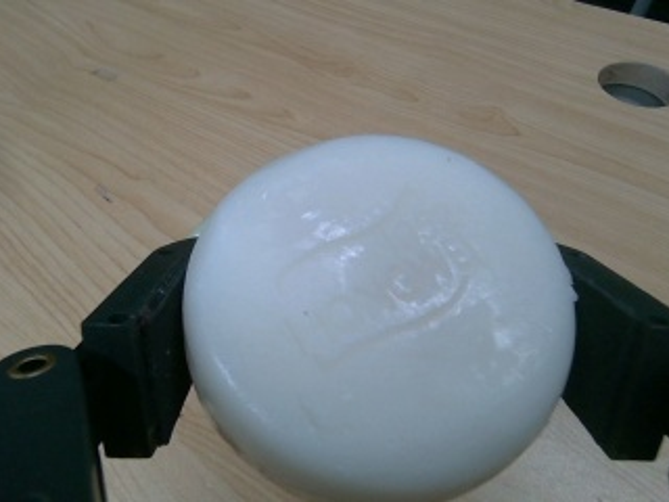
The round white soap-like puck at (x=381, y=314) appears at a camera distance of 7 centimeters.
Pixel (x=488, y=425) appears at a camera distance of 6 centimeters.
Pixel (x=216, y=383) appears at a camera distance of 7 centimeters.
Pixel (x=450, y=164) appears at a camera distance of 8 centimeters.
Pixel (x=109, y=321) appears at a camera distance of 7 centimeters.
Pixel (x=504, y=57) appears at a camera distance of 32 centimeters.
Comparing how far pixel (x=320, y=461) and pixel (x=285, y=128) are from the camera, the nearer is pixel (x=320, y=461).
